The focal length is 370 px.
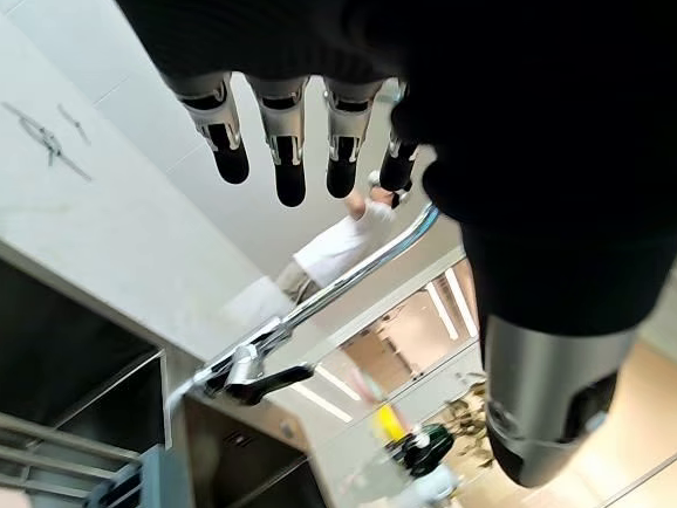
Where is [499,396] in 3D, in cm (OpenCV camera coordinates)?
(4.0, 3.6, 9.0)

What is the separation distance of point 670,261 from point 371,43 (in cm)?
6.1

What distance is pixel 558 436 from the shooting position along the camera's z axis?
0.290ft

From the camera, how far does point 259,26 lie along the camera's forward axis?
0.205ft

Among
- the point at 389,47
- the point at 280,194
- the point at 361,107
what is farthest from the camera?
the point at 280,194

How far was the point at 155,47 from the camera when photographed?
7.4 centimetres

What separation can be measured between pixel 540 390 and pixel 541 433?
1.7 centimetres

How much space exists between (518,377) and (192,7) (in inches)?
3.78

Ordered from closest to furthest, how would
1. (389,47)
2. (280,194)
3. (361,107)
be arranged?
(389,47) → (361,107) → (280,194)

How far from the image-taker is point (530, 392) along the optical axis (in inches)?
3.26

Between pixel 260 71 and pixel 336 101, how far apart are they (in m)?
0.08

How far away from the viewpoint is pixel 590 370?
0.07 m

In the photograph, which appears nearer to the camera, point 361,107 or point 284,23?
point 284,23

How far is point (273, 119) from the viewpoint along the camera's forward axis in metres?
0.16

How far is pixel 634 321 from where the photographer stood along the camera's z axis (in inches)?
2.68

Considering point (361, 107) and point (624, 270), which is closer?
point (624, 270)

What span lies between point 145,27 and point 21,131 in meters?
0.54

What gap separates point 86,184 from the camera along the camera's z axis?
54.2 cm

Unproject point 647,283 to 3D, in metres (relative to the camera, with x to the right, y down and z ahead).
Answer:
(0.053, 0.005, 0.062)

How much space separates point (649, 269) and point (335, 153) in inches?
5.89

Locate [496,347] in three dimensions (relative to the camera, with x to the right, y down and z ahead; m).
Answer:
(0.036, 0.021, 0.082)

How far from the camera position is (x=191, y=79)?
10.3cm
